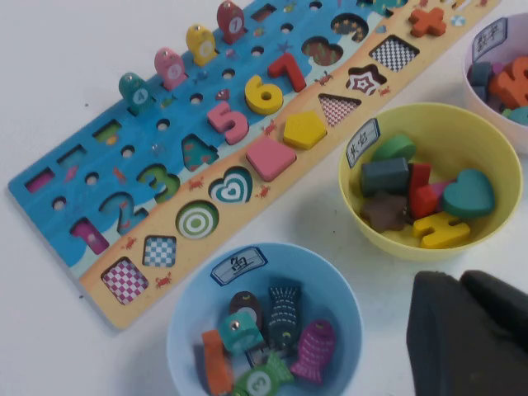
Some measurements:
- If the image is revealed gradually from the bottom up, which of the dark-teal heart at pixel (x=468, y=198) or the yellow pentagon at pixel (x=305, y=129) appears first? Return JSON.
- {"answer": "the dark-teal heart"}
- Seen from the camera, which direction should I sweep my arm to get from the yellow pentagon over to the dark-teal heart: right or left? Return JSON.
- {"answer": "right"}
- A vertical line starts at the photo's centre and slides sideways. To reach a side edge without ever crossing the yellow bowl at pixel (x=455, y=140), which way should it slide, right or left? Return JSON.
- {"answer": "left"}
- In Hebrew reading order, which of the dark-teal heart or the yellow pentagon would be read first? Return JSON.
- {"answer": "the dark-teal heart"}
